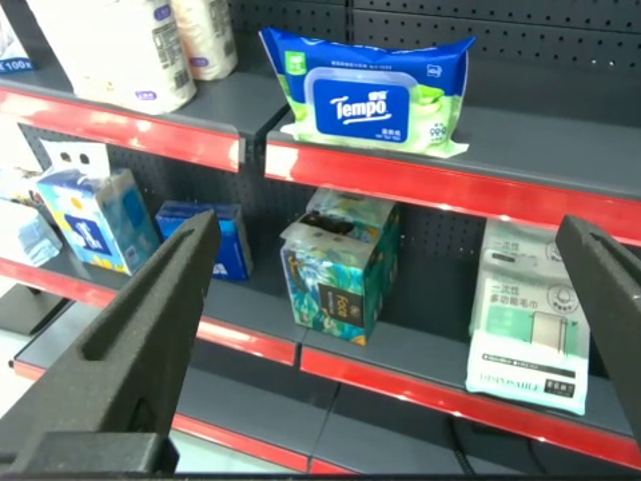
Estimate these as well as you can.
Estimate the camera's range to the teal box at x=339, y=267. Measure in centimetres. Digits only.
62.0

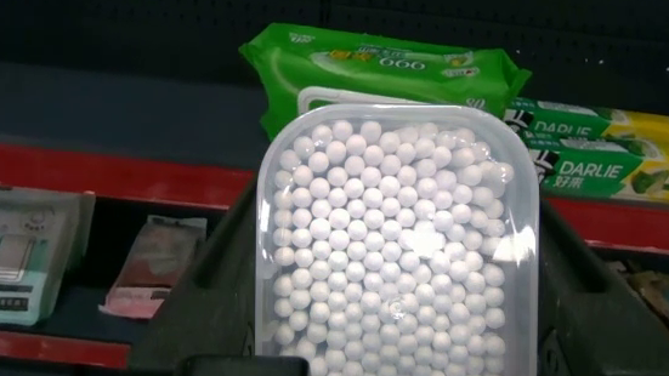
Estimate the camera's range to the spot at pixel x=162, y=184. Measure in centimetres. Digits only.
37.4

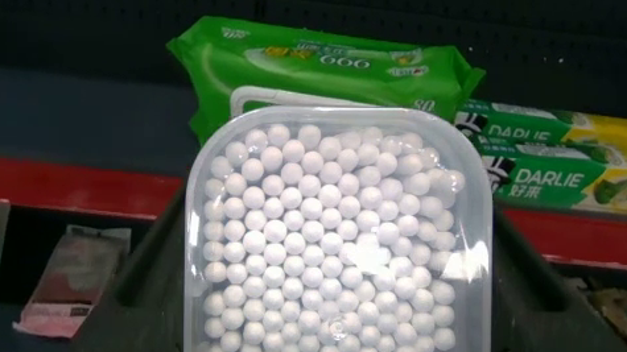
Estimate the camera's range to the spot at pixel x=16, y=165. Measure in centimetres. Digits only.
34.8

